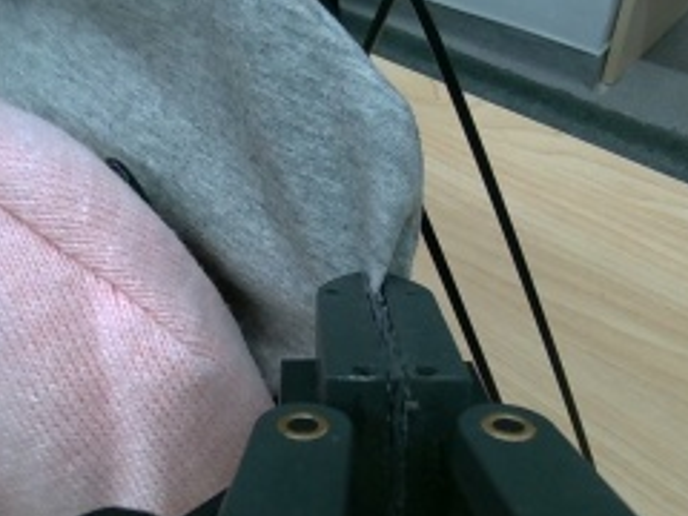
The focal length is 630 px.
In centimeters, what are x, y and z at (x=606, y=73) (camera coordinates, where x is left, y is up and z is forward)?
(-55.5, 39.1, 136.0)

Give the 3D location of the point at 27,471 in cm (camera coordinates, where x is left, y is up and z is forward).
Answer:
(5.5, -3.7, 10.3)

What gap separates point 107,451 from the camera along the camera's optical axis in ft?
0.34

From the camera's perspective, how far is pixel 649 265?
0.32 meters

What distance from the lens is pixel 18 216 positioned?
0.10 metres

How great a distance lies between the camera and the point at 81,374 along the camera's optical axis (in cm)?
10.1

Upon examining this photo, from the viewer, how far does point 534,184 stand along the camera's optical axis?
1.203 feet

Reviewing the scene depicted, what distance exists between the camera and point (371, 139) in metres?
0.12

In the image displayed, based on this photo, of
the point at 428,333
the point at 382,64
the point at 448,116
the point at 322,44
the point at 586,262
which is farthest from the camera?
the point at 382,64

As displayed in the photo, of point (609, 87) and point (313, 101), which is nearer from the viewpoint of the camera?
point (313, 101)

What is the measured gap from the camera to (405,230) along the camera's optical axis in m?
0.12

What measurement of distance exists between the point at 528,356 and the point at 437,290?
0.06 meters

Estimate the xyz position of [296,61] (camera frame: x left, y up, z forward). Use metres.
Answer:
(0.009, 0.037, 0.118)

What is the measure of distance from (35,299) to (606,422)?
0.791 ft

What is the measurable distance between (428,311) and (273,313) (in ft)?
0.20

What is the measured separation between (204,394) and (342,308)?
2.9 cm

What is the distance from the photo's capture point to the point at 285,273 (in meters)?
0.14

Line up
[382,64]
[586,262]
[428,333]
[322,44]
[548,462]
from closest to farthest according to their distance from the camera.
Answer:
[548,462], [428,333], [322,44], [586,262], [382,64]

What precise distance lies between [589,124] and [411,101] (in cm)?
100.3

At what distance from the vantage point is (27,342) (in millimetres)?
100

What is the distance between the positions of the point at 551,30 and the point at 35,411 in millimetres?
1473

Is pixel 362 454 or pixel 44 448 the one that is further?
pixel 44 448

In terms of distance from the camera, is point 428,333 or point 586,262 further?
point 586,262
